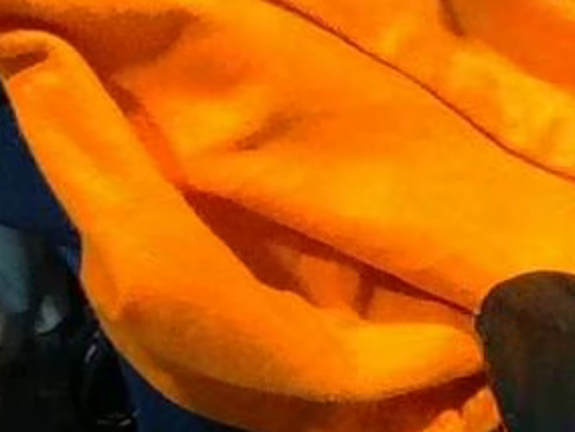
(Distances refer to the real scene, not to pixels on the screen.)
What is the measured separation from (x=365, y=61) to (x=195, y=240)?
0.05 m

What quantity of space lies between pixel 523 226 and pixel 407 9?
4.5 centimetres

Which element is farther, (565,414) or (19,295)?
(19,295)

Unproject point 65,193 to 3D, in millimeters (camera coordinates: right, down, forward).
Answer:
(-34, -3, 124)

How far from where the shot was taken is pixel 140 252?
0.402 ft

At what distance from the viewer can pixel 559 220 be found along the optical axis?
16.5cm

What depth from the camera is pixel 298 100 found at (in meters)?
0.14

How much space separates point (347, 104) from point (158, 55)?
34mm

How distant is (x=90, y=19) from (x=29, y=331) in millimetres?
123

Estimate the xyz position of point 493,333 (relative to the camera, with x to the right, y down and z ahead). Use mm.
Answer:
(26, 15, 109)

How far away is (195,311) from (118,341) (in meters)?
0.01

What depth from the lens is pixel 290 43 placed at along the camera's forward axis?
14.0 cm

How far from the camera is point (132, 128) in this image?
133 millimetres

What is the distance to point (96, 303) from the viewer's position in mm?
127

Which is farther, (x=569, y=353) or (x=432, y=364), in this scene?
(x=432, y=364)

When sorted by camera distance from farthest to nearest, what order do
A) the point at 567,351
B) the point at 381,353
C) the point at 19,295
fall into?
1. the point at 19,295
2. the point at 381,353
3. the point at 567,351

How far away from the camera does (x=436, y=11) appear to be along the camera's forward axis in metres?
0.17

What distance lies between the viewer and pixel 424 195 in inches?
5.95

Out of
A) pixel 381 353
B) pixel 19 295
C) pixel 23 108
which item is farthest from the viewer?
pixel 19 295

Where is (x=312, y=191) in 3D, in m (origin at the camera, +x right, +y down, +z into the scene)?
(0.004, -0.004, 0.140)

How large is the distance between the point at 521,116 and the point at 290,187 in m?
0.06

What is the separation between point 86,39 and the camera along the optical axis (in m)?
0.12
